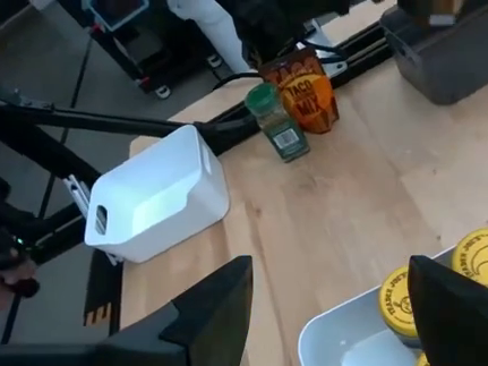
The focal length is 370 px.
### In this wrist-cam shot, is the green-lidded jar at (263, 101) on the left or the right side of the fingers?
left

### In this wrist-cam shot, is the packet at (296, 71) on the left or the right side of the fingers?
left

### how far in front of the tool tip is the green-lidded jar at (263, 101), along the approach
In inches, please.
14.3 in

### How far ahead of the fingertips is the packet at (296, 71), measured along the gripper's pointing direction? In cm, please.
39.7 cm

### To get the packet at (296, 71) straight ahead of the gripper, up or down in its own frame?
up

